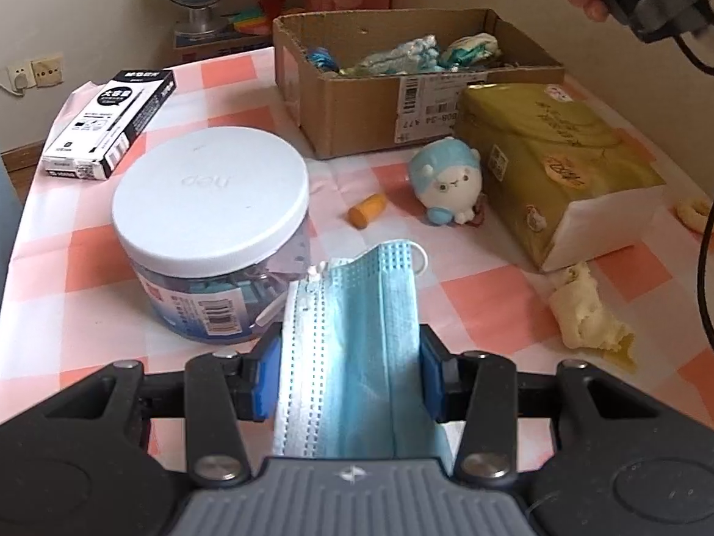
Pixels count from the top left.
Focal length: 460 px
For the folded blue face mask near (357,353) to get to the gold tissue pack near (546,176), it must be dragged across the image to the right.
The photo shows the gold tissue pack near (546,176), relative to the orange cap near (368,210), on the right.
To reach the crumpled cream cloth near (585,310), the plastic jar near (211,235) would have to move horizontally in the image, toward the right.
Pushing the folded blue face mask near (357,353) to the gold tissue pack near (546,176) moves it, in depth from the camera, farther
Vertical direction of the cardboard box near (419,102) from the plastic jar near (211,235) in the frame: up
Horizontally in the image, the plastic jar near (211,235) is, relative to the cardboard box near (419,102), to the left.
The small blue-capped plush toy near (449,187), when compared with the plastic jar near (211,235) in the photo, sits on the right.
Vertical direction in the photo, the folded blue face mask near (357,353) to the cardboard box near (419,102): up.
